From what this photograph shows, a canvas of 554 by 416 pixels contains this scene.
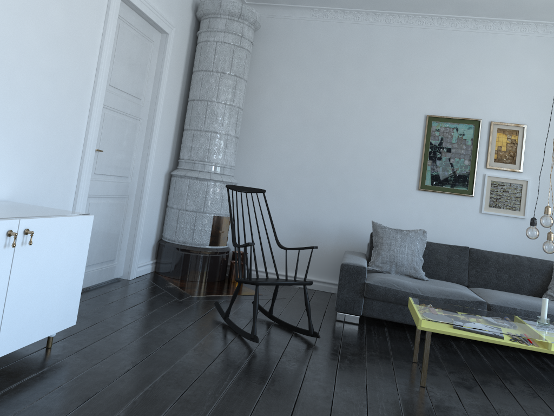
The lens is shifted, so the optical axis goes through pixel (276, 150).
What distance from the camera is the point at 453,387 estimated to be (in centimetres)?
283

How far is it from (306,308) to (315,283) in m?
1.78

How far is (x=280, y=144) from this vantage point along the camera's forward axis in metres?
5.39

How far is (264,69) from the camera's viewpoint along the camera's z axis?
18.1 ft

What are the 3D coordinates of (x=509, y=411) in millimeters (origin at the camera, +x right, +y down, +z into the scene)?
(1265, 1416, 2594)

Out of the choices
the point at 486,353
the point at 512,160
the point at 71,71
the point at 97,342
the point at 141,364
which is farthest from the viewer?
the point at 512,160

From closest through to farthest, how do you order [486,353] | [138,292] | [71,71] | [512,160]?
1. [71,71]
2. [486,353]
3. [138,292]
4. [512,160]

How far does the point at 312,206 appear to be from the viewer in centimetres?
526

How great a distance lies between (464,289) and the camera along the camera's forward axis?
4.13m

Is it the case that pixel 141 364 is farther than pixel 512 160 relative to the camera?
No

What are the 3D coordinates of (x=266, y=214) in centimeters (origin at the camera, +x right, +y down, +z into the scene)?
(-11, 71, 534)

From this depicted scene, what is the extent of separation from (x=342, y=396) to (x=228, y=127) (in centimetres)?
305

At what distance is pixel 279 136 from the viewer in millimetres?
5403

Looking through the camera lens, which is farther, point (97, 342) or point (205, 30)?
point (205, 30)

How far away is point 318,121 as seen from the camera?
5341 mm

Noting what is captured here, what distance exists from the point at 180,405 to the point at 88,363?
0.63 meters

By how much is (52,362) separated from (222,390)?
870 mm

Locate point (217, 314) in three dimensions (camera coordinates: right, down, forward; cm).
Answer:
(-46, 126, 369)

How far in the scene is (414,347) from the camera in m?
3.20

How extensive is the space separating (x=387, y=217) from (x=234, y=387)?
307cm

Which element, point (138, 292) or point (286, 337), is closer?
point (286, 337)

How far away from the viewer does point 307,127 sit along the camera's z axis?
5.36 meters

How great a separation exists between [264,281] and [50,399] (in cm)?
153
